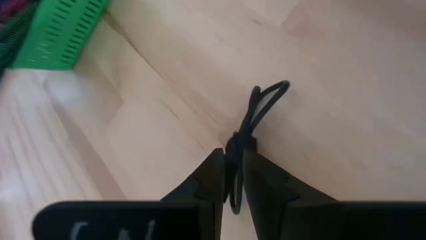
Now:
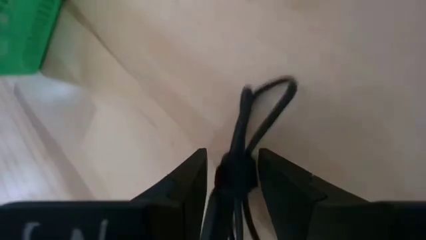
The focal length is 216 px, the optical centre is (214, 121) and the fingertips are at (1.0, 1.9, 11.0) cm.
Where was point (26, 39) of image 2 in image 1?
[69, 40]
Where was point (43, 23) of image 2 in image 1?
[84, 29]
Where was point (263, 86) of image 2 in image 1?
[268, 87]
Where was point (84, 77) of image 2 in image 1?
[115, 76]
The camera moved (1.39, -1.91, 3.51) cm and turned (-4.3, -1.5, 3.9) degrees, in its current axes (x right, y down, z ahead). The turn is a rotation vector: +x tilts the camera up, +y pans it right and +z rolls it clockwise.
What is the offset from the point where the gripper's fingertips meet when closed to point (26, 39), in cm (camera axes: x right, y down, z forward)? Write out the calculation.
Same point in image 1: (69, 40)
Lens distortion: small
Without the rotation = (69, 40) rotated by (4.3, 1.5, -3.9) degrees = (67, 33)
Parallax in x = 67 - 26 = 41 px
Pixels from centre = 67 - 214 = -147 px
Depth = (focal length * move right - pixels from centre * move ahead) / parallax = (216 * 1.39 - (-147) * 3.51) / 41 = (300.24 - (-515.97)) / 41 = 816.21 / 41 = 19.9 cm
Right of the camera ~ -17.5 cm
Down from the camera ~ -7.7 cm
From the fingertips = (right, down, depth) - fingertips = (-17.5, -7.7, 19.9) - (1.0, 1.9, 11.0) = (-18.5, -9.6, 8.9) cm
Would closing now pinch that exact spot? no
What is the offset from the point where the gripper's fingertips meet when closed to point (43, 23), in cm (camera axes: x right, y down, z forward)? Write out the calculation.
Same point in image 1: (84, 29)
Lens distortion: small
Without the rotation = (84, 29) rotated by (4.3, 1.5, -3.9) degrees = (81, 20)
Parallax in x = 81 - 43 = 38 px
Pixels from centre = 81 - 214 = -133 px
Depth = (focal length * move right - pixels from centre * move ahead) / parallax = (216 * 1.39 - (-133) * 3.51) / 38 = (300.24 - (-466.83)) / 38 = 767.07 / 38 = 20.2 cm
Right of the camera ~ -16.2 cm
Down from the camera ~ -9.4 cm
From the fingertips = (right, down, depth) - fingertips = (-16.2, -9.4, 20.2) - (1.0, 1.9, 11.0) = (-17.2, -11.3, 9.2) cm
Would closing now pinch that exact spot? no
